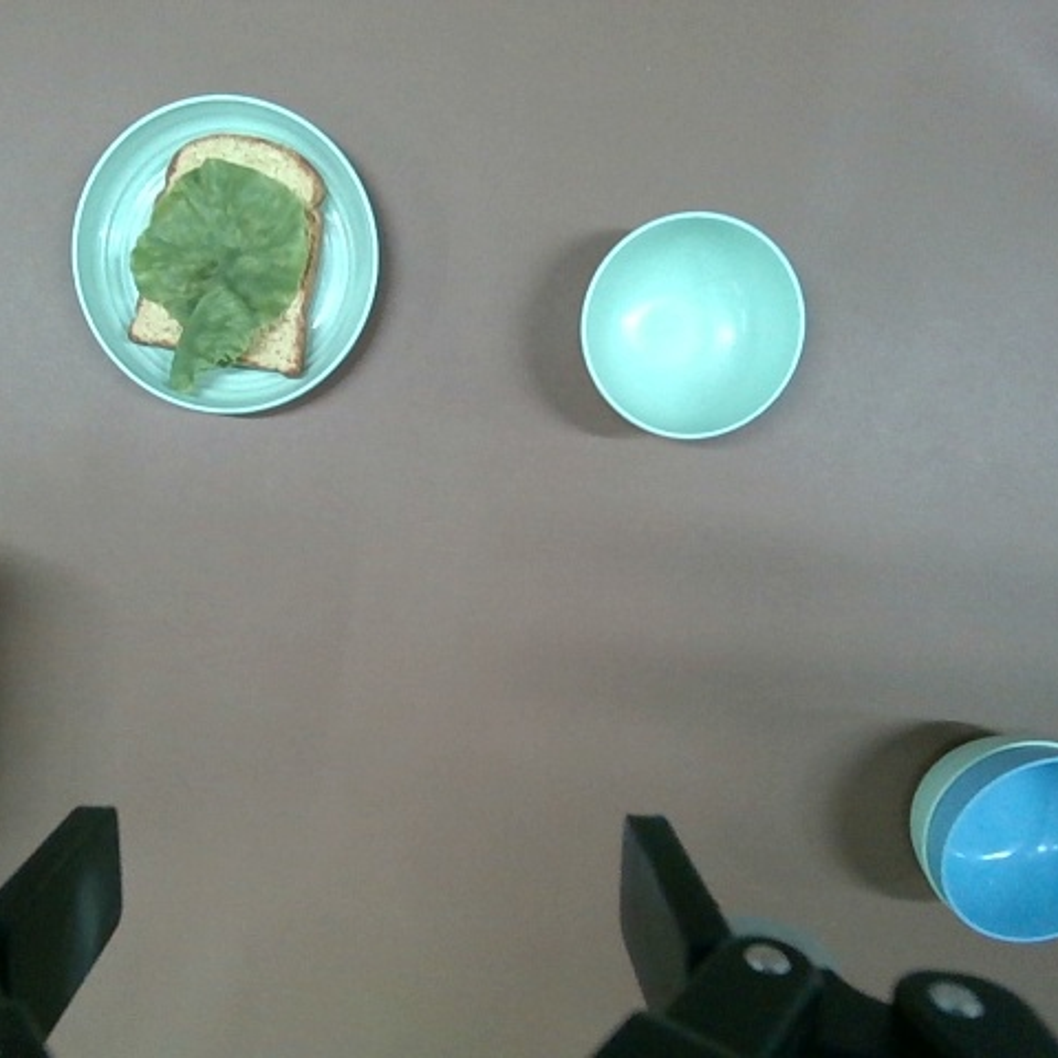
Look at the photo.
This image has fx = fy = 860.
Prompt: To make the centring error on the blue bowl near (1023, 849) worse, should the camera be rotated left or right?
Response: left

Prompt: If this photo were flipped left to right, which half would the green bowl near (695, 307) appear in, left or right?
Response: left

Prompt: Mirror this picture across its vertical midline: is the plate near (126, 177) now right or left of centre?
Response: right

